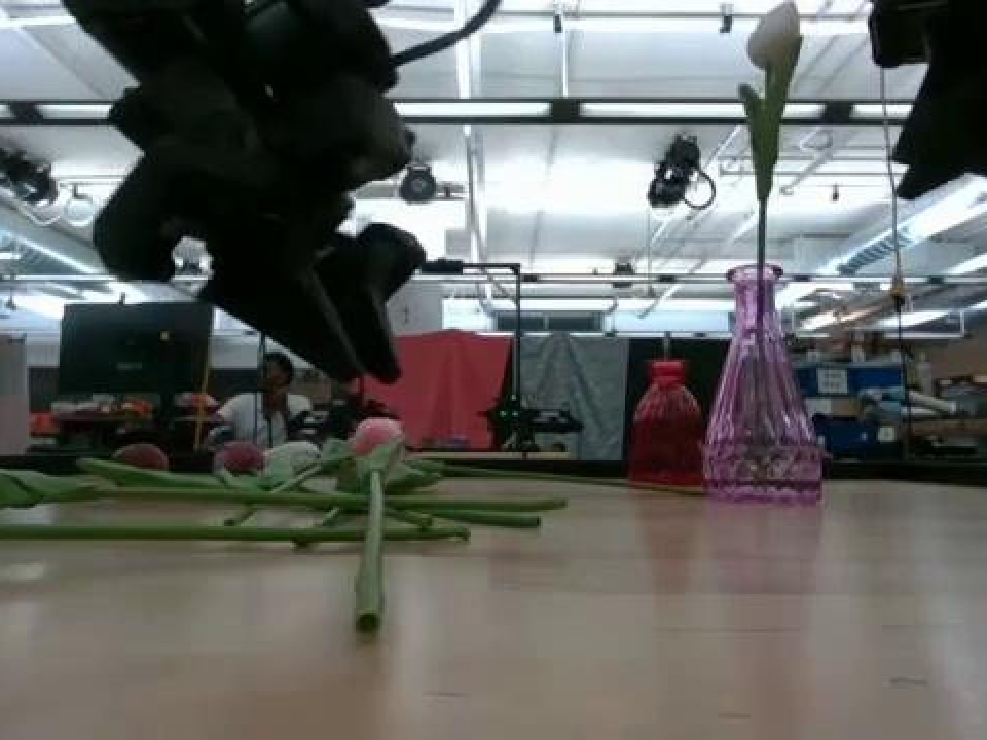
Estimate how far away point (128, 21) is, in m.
0.354
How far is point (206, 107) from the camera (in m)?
0.342
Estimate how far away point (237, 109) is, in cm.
34.6
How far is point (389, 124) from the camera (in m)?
0.326
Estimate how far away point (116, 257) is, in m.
0.267
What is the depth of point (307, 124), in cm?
31.3
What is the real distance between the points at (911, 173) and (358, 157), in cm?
31.6
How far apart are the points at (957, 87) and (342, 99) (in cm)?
31.5
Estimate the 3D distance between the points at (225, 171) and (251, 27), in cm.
12.9
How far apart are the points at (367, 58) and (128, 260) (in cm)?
17.2
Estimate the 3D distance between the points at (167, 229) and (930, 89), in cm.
38.8
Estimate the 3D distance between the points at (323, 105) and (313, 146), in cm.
1.9
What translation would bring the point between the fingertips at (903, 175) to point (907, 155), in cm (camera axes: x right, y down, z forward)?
-0.8, -0.6, -1.6
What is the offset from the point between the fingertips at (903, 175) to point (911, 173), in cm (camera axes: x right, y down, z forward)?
1.3, -0.5, 1.4
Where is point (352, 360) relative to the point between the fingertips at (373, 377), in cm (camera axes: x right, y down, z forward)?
-0.6, -0.8, -1.8
